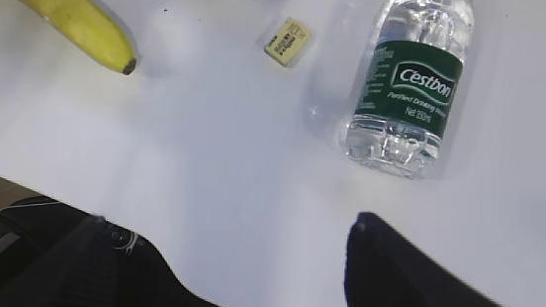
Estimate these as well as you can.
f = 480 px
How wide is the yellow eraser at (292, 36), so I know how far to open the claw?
0.022 m
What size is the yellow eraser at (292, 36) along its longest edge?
0.034 m
